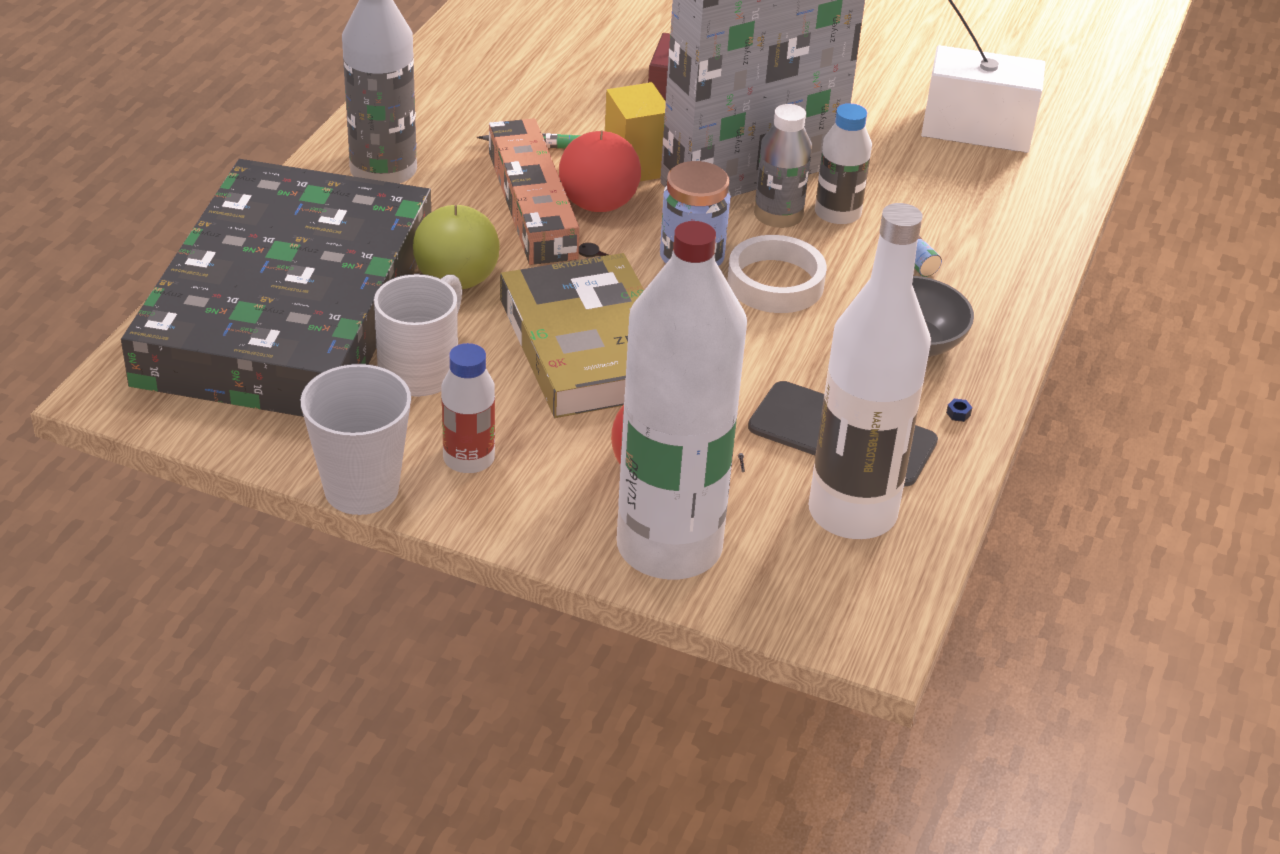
(1) Depth comparison between the key @ column 590, row 250 and the cup @ column 362, row 457: which is farther?
Solution: The key
(2) What is the depth value of the jar @ column 695, row 201?
Solution: Roughly 1.81 meters
(3) Based on this photo, what's the distance between the key @ column 590, row 250 and the cup @ column 362, row 457?
Solution: Roughly 0.43 meters
